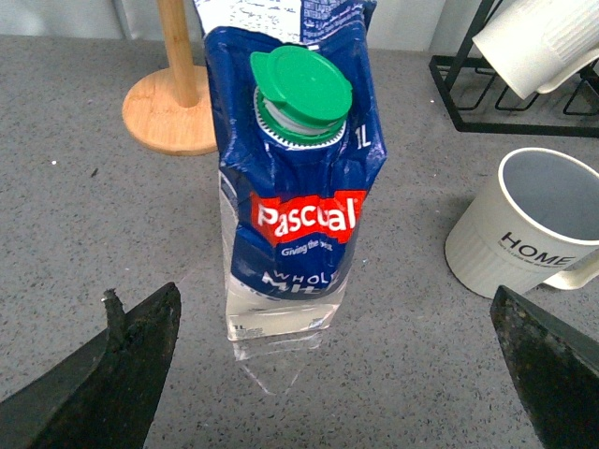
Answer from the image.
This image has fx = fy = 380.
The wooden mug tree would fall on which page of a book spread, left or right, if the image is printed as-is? Left
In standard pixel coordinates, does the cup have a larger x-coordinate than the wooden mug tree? Yes
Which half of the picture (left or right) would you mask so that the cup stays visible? Left
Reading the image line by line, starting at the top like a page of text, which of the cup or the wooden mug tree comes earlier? The cup
